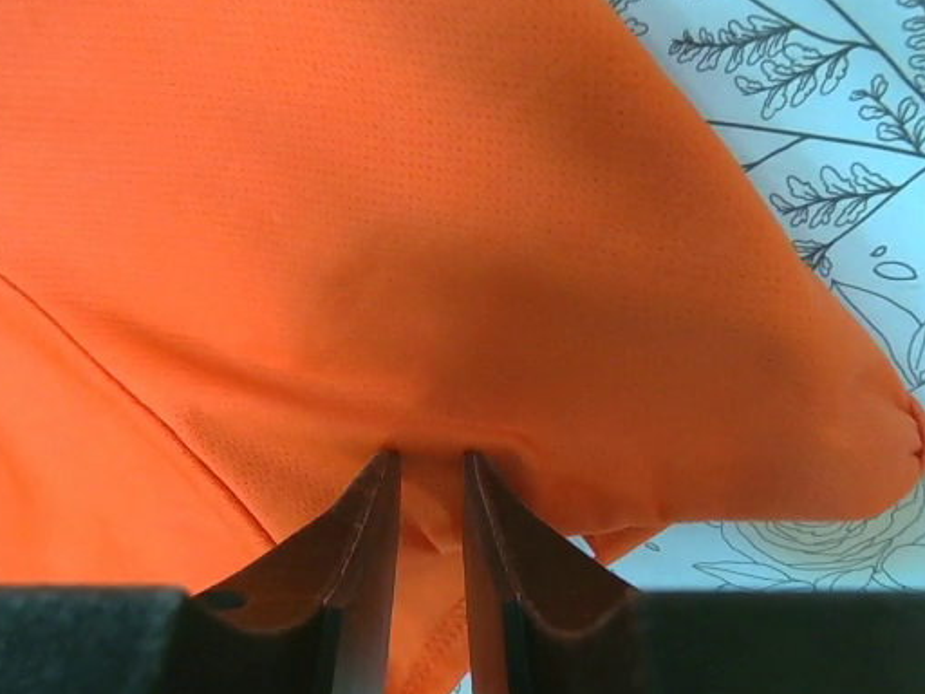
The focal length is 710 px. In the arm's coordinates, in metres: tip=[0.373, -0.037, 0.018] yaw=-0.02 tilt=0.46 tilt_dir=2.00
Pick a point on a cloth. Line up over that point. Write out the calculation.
Cloth: pixel (228, 215)
Spot straight below the gripper: (431, 462)
Offset right in the image ≈ -0.041 m
Offset up in the image ≈ 0.050 m
Image right, in the arm's axes = (cos(yaw), sin(yaw)) = (cos(-0.02), sin(-0.02)) = (1.000, -0.020)
Image up, in the arm's axes = (-sin(yaw), cos(yaw)) = (0.020, 1.000)
Move = offset right × image right + offset up × image up = -0.041 × (1.000, -0.020) + 0.050 × (0.020, 1.000) = (-0.040, 0.051) m
Goal = tip + move = (0.373, -0.037) + (-0.040, 0.051) = (0.333, 0.014) m
Length of the move = √((-0.040)² + 0.051²) = 0.065 m
Lined up to begin with (within 0.02 m)? 0.065 ≥ 0.02, so no
